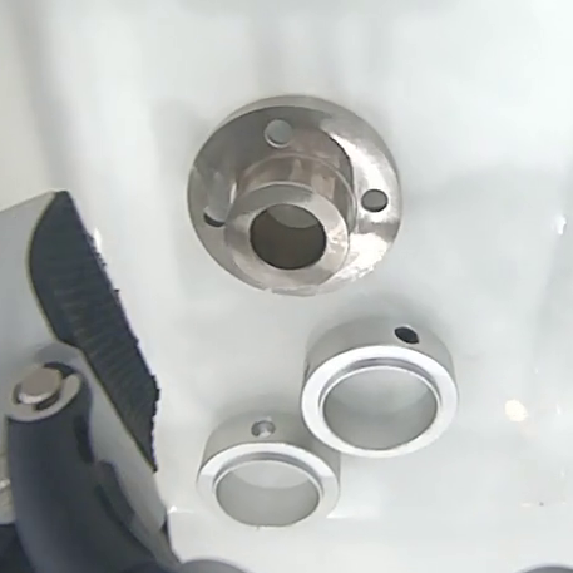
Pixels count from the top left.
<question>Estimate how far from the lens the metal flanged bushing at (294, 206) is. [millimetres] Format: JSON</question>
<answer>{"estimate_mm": 147}</answer>
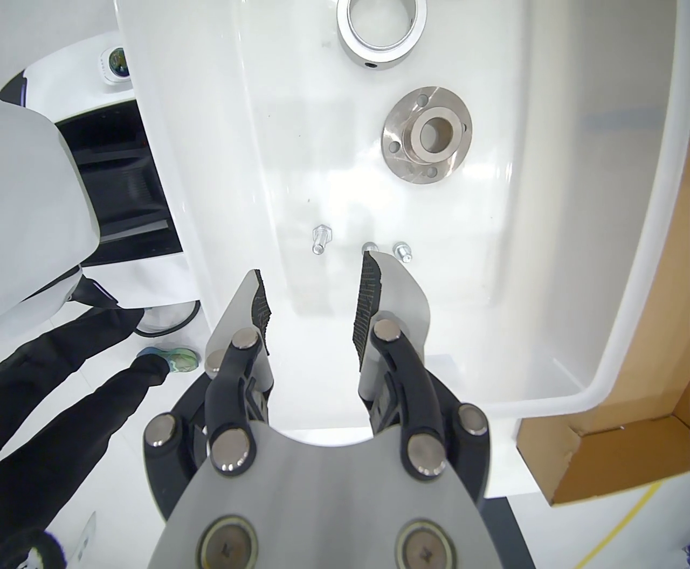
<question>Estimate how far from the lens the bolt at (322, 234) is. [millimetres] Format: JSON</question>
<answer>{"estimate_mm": 196}</answer>
